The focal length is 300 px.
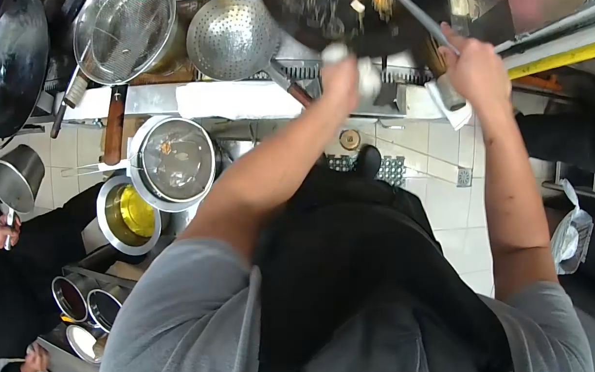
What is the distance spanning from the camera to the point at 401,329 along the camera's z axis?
0.22m

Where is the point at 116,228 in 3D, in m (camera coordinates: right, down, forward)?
(-0.606, 0.153, 0.866)

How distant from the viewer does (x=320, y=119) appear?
1.514 feet

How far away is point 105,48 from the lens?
532 mm

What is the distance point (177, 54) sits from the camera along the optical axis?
2.057 ft

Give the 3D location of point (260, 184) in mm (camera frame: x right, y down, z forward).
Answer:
(-51, -2, 405)

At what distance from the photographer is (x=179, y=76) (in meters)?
0.72

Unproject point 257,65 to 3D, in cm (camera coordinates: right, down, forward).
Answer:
(-10.2, -29.5, 69.2)

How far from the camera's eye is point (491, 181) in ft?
1.20

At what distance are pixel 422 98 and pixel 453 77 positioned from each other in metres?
0.33

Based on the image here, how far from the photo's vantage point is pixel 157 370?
6.20 inches

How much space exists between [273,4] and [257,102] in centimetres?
23.8

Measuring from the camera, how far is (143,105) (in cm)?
67.9

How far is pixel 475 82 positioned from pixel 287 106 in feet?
1.54

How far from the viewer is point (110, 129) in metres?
0.50
